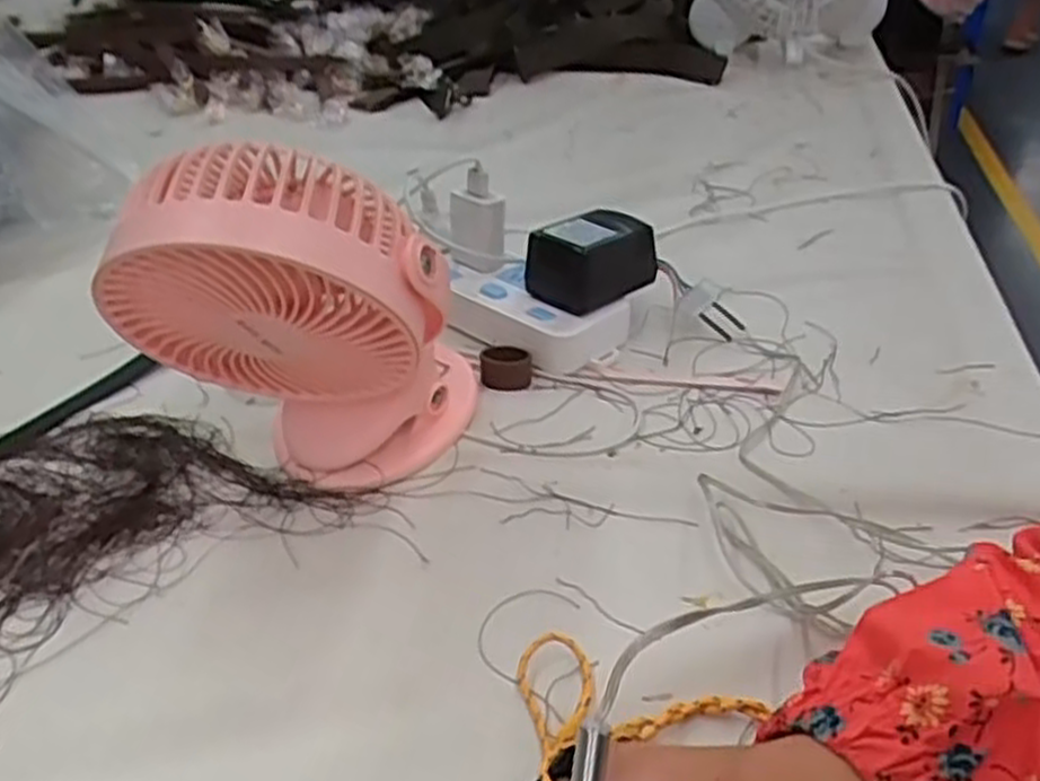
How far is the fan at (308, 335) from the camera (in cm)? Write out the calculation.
Edge pixels: (144, 177), (462, 433)
Physical span ≈ 19.9 cm
Span in pixels = sqrt((462 - 144)^2 + (433 - 177)^2) = 408 px
Focal length ≈ 890 px
Distance = focal length * physical span / span in pixels = 890 * 19.9 / 408 = 43.4 cm
